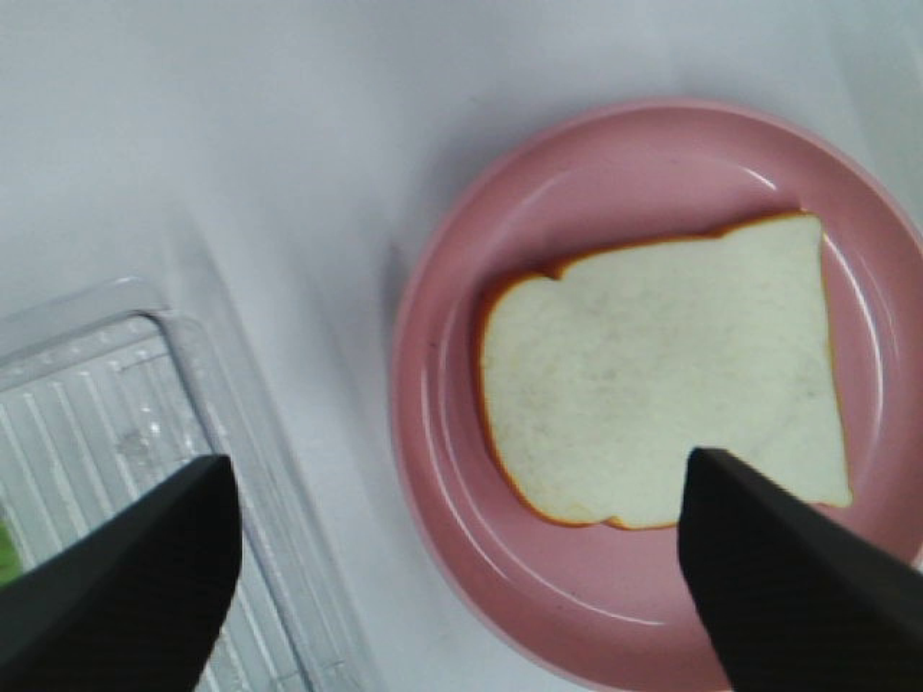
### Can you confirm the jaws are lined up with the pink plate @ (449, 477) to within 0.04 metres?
no

